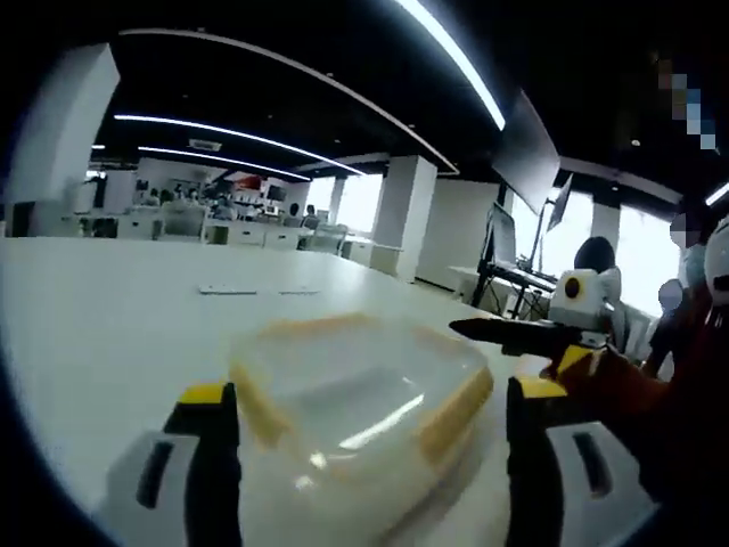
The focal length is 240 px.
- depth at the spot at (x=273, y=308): 419 millimetres
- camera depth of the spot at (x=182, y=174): 4901 millimetres
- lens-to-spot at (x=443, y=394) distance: 262 millimetres
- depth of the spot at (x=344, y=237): 2959 millimetres
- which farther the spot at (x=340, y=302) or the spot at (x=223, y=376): The spot at (x=340, y=302)
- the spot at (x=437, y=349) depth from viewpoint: 248 millimetres
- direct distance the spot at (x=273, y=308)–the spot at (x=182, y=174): 7436 millimetres
